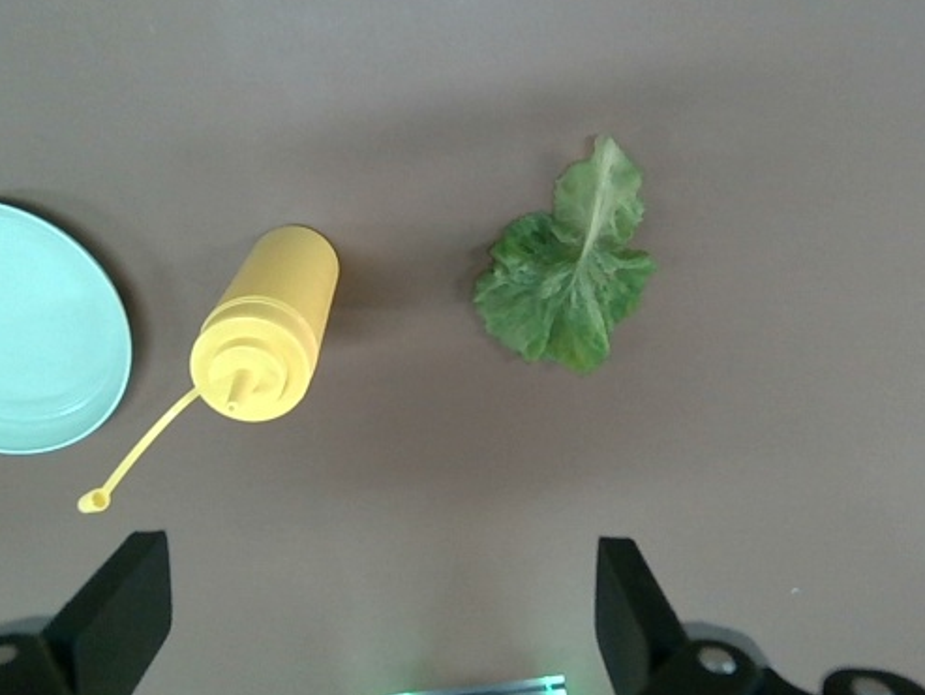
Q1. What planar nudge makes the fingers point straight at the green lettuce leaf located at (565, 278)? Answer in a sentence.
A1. Translate 0.104m right and 0.027m up.

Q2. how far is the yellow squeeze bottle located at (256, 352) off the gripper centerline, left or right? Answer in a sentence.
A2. That's 0.078m left.

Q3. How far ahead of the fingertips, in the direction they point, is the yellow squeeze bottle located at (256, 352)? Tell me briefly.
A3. About 0.200m, forward only.

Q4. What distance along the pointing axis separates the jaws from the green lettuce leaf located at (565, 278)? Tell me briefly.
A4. 0.354m more.

